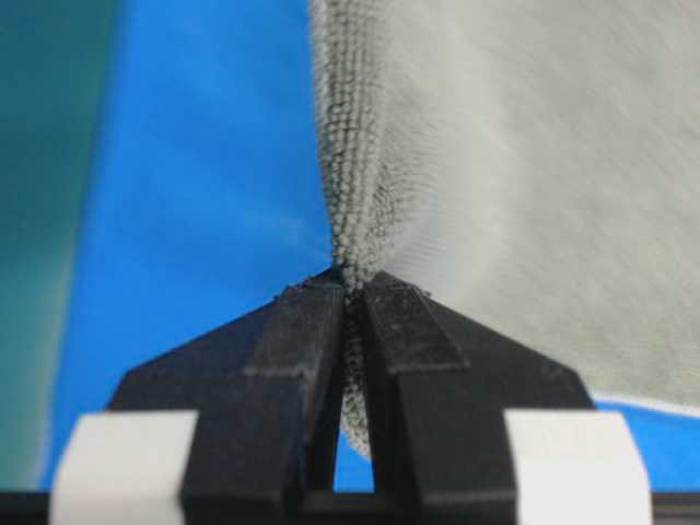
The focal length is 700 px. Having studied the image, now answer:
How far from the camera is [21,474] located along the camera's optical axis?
38.6 centimetres

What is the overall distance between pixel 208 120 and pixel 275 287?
3.74 inches

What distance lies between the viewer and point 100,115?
0.380 meters

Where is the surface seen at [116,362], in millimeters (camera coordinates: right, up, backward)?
(-120, -57, -377)

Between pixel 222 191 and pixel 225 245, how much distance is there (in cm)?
2.8

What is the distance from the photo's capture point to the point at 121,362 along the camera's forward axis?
0.377m

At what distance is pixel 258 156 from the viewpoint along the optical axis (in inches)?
14.26

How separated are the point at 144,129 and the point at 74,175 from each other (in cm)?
4.8

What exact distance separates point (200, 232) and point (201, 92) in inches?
2.92

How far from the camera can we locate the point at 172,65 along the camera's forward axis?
1.219ft

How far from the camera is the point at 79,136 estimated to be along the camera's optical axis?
383 millimetres

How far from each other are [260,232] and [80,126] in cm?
12.0

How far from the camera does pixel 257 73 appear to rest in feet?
1.189

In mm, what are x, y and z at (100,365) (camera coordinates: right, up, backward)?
(-129, -59, -379)

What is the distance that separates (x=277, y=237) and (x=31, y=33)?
183 millimetres

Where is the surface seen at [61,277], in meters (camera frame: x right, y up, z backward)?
(-0.152, -0.011, -0.383)

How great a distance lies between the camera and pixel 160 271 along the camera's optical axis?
0.373 m

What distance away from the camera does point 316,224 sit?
0.356 m
